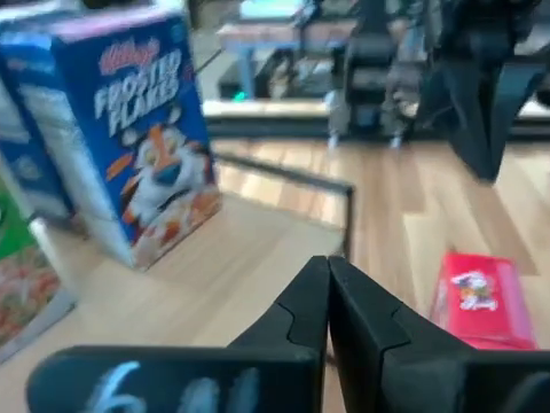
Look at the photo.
Prompt: Quick one: pixel column 143, row 173 or pixel column 28, row 75, which is farther out from the camera? Format: JSON
Response: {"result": "pixel column 143, row 173"}

Prompt: Let me know the depth of pixel column 78, row 94. Answer in cm. Format: JSON
Response: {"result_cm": 15.7}

Prompt: Of pixel column 48, row 83 and pixel column 73, row 264, which one is farther from the camera? Format: JSON
Response: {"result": "pixel column 73, row 264"}

Prompt: What's the distance from my viewpoint to pixel column 133, row 101 in cm? Format: JSON
Response: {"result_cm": 17.8}

Prompt: Depth reading at pixel column 52, row 73 in cm? Format: JSON
Response: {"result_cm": 15.2}

Prompt: Pixel column 52, row 73 and pixel column 48, row 83: distance in cm? Format: JSON
Response: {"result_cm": 0.7}

Prompt: Measure how far pixel column 73, row 264 and pixel column 133, row 101 are from each other. Answer in cm. Format: JSON
Response: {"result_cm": 10.8}

